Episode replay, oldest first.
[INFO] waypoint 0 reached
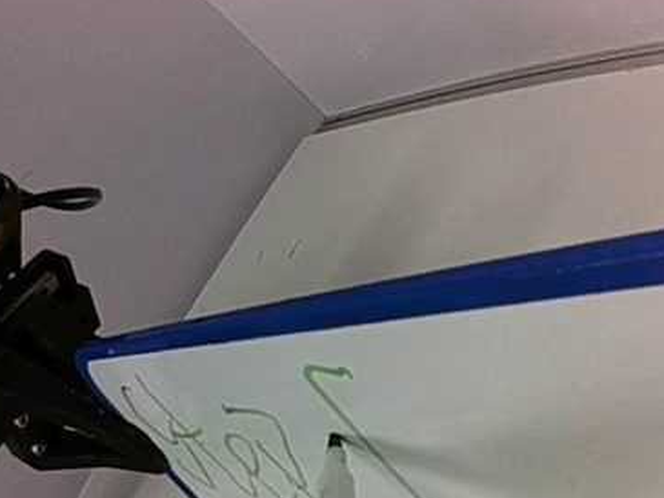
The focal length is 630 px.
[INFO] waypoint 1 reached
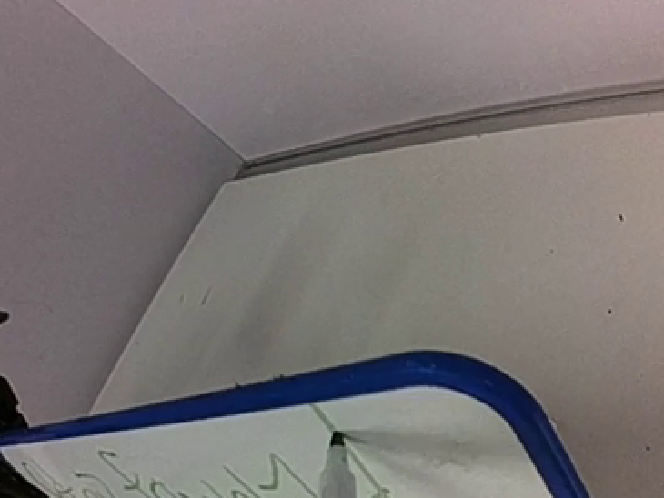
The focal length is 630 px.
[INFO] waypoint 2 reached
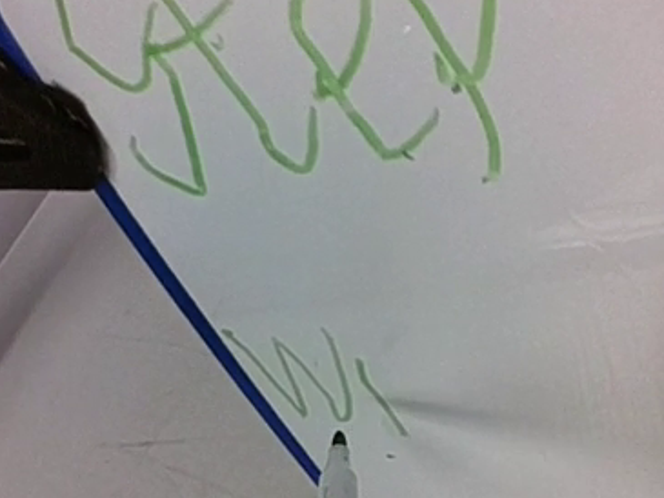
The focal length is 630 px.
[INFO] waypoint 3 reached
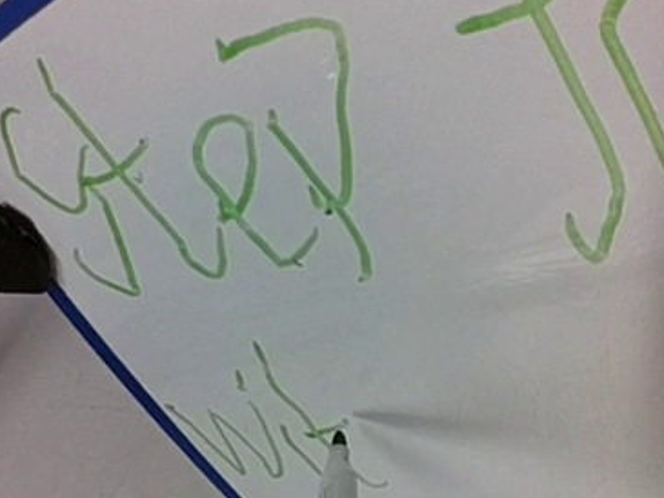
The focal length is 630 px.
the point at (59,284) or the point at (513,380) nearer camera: point at (513,380)
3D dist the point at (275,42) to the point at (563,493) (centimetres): 12.2
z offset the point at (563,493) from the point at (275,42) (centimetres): 4.6
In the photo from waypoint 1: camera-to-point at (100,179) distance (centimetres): 83.5
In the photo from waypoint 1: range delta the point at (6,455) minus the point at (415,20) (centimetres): -27.5
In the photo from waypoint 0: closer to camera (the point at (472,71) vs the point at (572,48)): point at (572,48)
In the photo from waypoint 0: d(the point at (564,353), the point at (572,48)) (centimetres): 54.4
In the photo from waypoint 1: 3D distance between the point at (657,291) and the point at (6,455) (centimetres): 37.3
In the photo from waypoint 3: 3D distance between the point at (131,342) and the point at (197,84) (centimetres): 8.1
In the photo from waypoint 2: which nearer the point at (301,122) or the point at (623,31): point at (623,31)
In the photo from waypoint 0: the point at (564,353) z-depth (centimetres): 8.7
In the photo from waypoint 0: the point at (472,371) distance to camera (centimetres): 10.1
